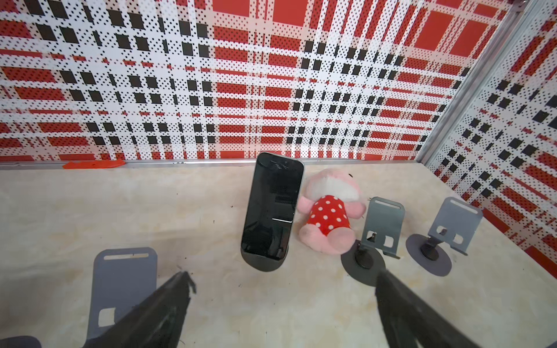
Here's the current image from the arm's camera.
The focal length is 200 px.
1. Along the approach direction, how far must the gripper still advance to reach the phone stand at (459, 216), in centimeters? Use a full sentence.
The fingertips would come level with the phone stand at (459, 216) after a forward move of 22 centimeters.
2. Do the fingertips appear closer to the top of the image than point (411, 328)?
Yes.
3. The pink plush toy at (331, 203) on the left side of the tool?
No
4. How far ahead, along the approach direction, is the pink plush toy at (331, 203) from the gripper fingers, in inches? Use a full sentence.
Only counting the approach direction, the pink plush toy at (331, 203) is forward of the fingertip plane by 10 inches.
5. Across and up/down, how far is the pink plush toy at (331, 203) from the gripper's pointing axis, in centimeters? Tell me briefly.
Move 10 centimeters right and 13 centimeters down.
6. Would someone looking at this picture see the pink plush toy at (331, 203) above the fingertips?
Yes.
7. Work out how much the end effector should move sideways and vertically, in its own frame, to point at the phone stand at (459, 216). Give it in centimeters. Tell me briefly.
The gripper should go 32 centimeters right and 14 centimeters down.
